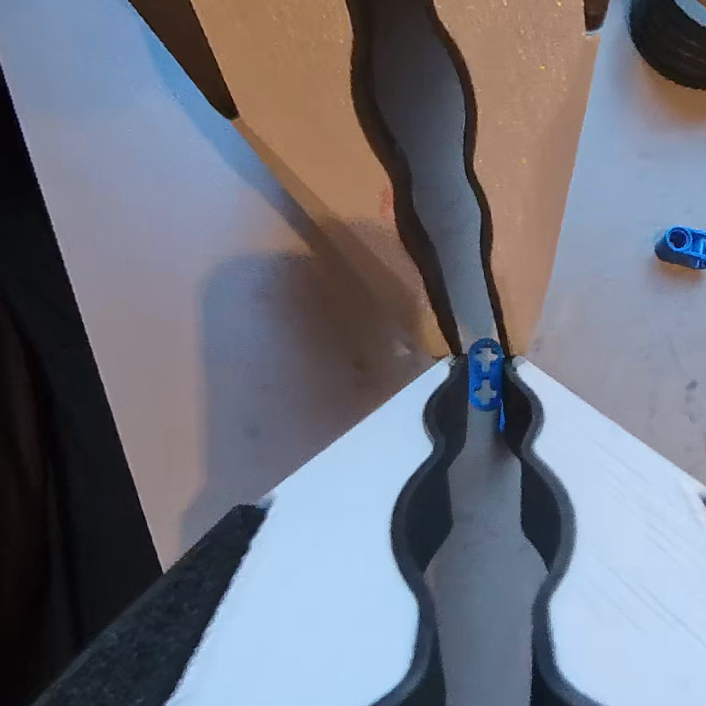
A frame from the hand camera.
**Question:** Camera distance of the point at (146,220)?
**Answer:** I'd estimate 20 centimeters.

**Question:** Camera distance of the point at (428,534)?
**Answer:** I'd estimate 10 centimeters.

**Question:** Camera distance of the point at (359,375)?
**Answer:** I'd estimate 19 centimeters.

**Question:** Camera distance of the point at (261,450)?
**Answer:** I'd estimate 19 centimeters.

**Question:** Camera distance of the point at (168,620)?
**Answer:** I'd estimate 8 centimeters.

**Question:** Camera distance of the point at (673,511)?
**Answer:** I'd estimate 9 centimeters.

